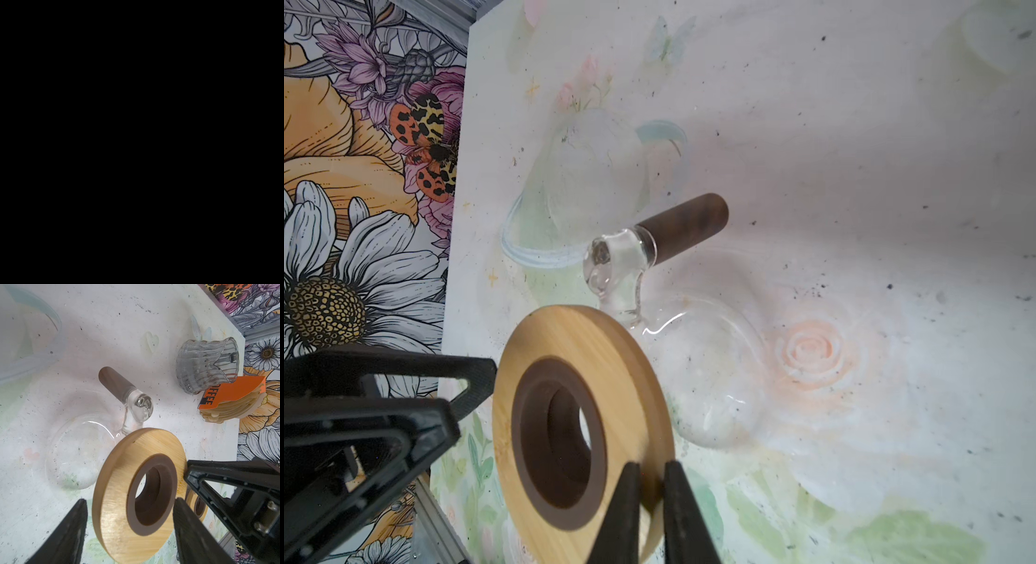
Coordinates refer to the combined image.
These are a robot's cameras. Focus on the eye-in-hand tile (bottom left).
Only counting the approach direction, the orange label at (228, 393) is forward of the fingertip plane by 301 millimeters.
To be level with the filter pack at (226, 412), the gripper must still advance 300 millimeters.
